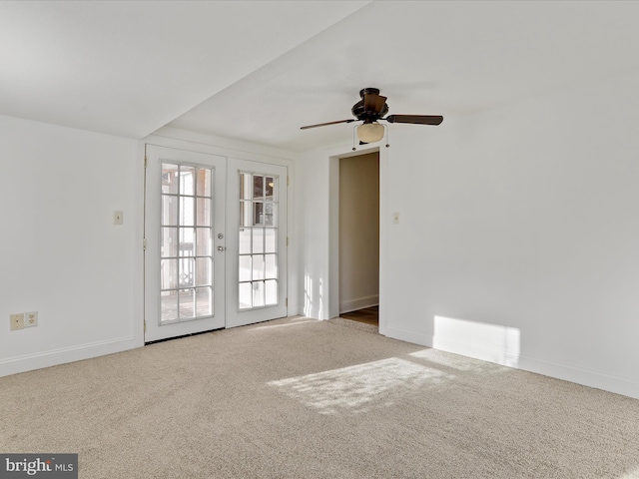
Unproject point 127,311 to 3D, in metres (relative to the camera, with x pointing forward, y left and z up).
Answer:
(3.50, 1.85, -0.70)

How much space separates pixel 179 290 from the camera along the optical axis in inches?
151

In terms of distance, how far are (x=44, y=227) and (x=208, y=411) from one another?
6.92 ft

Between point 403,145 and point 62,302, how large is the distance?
352 centimetres

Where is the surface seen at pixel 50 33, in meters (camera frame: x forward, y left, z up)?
(1.66, 1.22, 0.94)

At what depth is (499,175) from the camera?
3137mm

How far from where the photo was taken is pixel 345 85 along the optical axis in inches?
105

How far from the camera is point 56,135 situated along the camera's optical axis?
3047 mm

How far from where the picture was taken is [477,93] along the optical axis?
2.82 m

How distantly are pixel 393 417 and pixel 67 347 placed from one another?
278cm

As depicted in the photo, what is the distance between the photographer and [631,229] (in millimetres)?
2502

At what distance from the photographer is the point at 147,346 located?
140 inches

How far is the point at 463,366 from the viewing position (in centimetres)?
306

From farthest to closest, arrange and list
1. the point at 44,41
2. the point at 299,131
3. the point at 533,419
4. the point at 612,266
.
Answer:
the point at 299,131, the point at 612,266, the point at 533,419, the point at 44,41

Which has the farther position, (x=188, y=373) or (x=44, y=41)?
(x=188, y=373)

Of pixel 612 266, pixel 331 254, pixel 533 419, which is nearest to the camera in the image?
pixel 533 419

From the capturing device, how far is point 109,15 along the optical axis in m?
1.53

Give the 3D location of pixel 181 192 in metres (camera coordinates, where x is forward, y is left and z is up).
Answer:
(3.86, 1.46, 0.50)

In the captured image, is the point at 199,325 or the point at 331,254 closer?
the point at 199,325

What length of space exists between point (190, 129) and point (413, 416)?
337 cm

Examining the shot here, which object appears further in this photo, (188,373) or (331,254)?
(331,254)

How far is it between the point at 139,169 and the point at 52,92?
1.23 m

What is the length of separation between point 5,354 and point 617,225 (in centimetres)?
465
